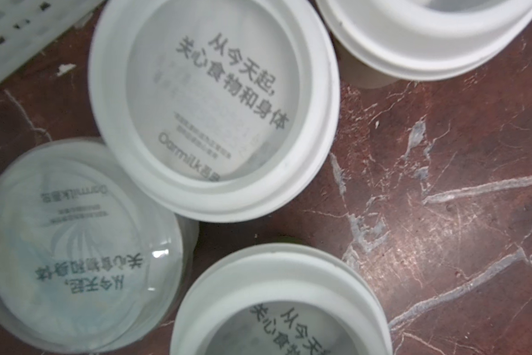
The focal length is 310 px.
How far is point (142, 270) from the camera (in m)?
0.109
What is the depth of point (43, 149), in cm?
10.4
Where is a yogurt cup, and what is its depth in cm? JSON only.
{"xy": [215, 87], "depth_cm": 9.0}
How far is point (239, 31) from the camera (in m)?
0.089
